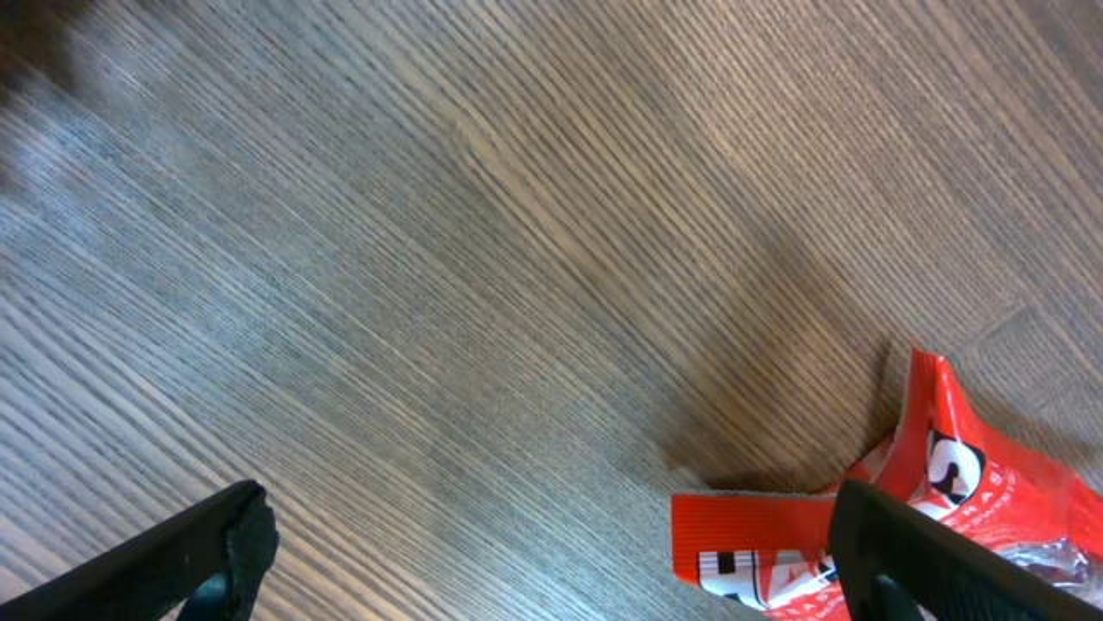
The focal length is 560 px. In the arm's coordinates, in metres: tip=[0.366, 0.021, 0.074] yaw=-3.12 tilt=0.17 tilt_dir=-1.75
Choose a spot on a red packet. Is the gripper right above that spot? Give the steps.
Red packet: at (978, 482)
Where the gripper would land: (541, 339)
Error right in the image ~ 0.131 m
Error up in the image ~ -0.036 m
Image right, in the arm's axes = (cos(yaw), sin(yaw)) = (cos(-3.12), sin(-3.12)) = (-1.000, -0.022)
Image up, in the arm's axes = (-sin(yaw), cos(yaw)) = (0.022, -1.000)
Move = error right * image right + error up * image up = 0.131 * (-1.000, -0.022) + (-0.036) * (0.022, -1.000) = (-0.132, 0.033) m
Target = tip + move = (0.366, 0.021) + (-0.132, 0.033) = (0.234, 0.054) m
Length of the move = sqrt((-0.132)**2 + 0.033**2) = 0.136 m
Lined up (within 0.02 m)? 0.136 >= 0.02, so no
